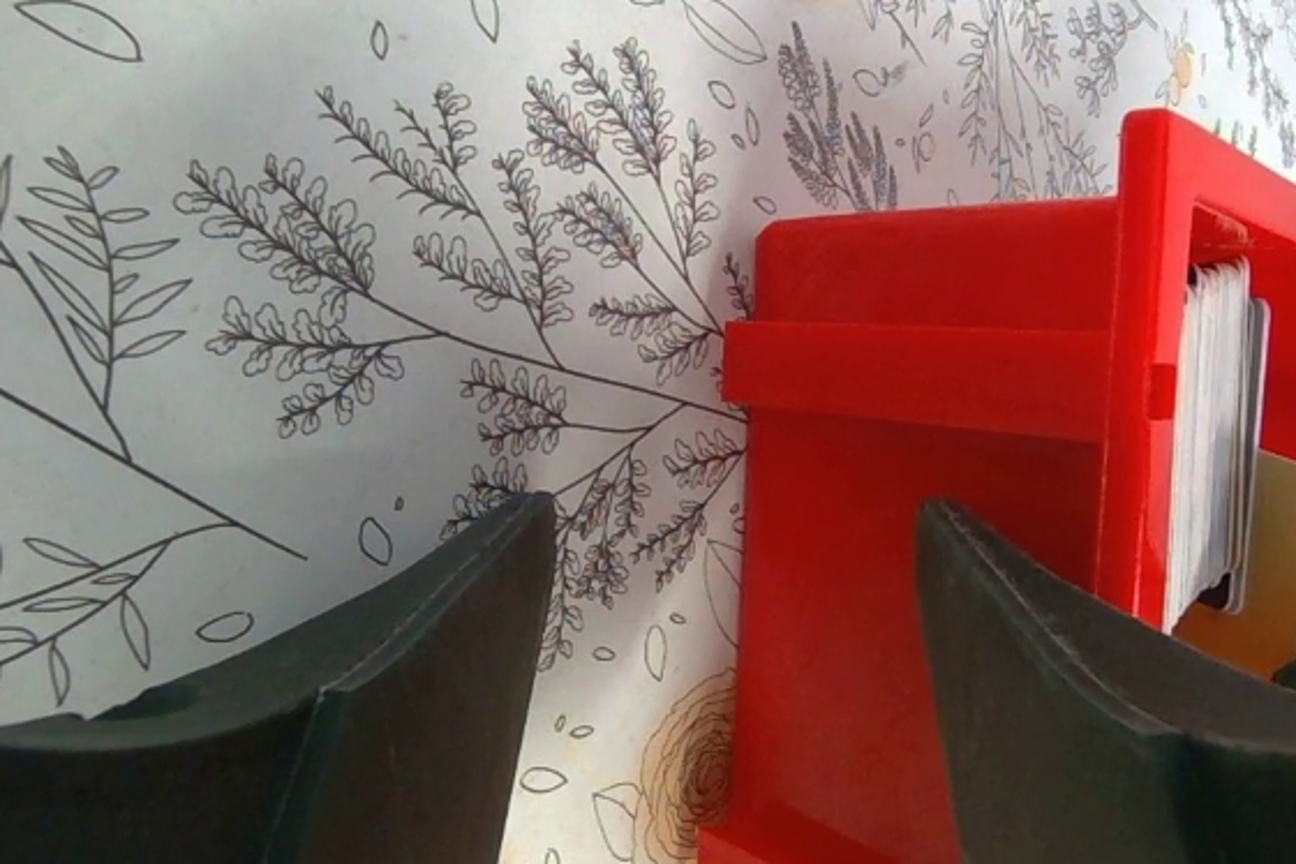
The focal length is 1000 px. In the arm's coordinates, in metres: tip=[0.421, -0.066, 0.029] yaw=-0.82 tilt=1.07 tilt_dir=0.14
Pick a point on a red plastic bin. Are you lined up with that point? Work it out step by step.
Red plastic bin: at (959, 338)
Where the gripper would land, going straight down: (635, 495)
Error right in the picture: about 0.018 m
Error up in the picture: about 0.027 m
Picture right, in the arm's axes = (cos(yaw), sin(yaw)) = (cos(-0.82), sin(-0.82)) = (0.682, -0.731)
Picture up, in the arm's axes = (-sin(yaw), cos(yaw)) = (0.731, 0.682)
Move = error right * picture right + error up * picture up = 0.018 * (0.682, -0.731) + 0.027 * (0.731, 0.682) = (0.032, 0.005) m
Goal = tip + move = (0.421, -0.066) + (0.032, 0.005) = (0.453, -0.061) m
Distance to move = sqrt(0.032^2 + 0.005^2) = 0.032 m
Lined up (within 0.02 m)? 0.032 >= 0.02, so no
